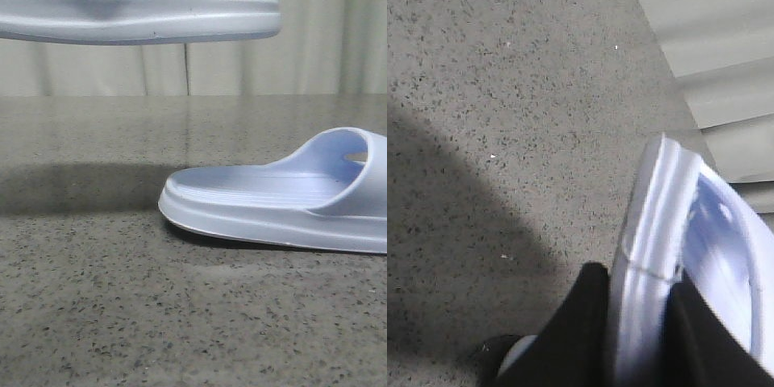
Depth reading at the spot at (404, 167) in centimetres? Round it.

26 cm

Depth reading at the spot at (512, 142) in centimetres? Round it.

34 cm

Depth reading at the spot at (517, 161) in centimetres? Round it.

35 cm

Depth reading at the spot at (580, 114) in centimetres? Round it.

43 cm

